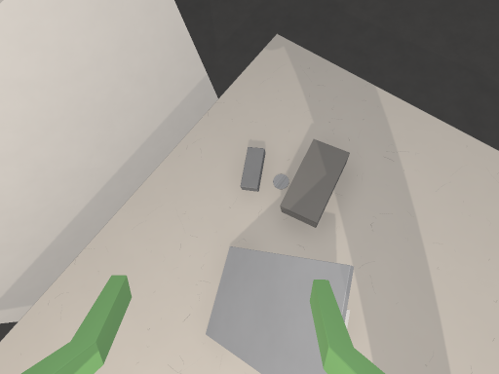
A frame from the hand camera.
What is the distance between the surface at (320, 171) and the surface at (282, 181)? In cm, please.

Around 6 cm.

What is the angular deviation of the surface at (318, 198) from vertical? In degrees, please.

Around 90°.

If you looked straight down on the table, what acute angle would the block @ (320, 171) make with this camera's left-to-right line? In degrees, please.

Around 62°.

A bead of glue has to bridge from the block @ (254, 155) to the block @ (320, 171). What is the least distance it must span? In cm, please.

Around 4 cm.

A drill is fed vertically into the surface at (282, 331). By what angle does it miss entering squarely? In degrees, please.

Around 45°.

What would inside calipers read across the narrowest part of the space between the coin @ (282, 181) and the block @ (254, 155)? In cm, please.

Around 2 cm.

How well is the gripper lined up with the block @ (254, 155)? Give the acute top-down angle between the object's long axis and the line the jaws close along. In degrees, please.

Around 81°.

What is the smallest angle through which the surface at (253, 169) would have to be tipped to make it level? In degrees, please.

Around 0°.

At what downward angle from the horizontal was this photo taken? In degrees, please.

Around 70°.

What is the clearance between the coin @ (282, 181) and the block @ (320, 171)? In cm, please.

Around 1 cm.

